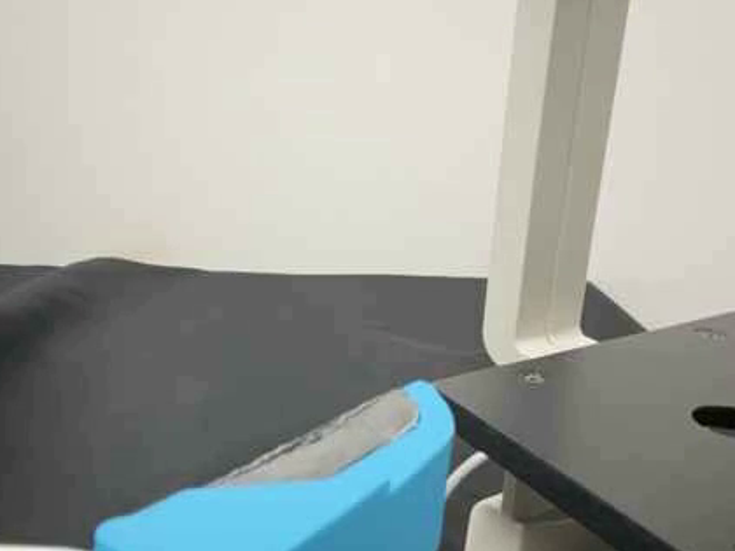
whats closer to the camera the stage at (683,429) or point (730,532)
point (730,532)

What depth does the camera see point (4,345) at? A rough figure will do. Spell it out.
seventy-seven centimetres

Hey, which is nearer the camera, point (296,345) or point (574,256)?
point (574,256)

200 centimetres — is point (188,261) closer than that to the camera? Return a boolean.
true

whats closer to the camera point (265,174) or point (688,364)
point (688,364)

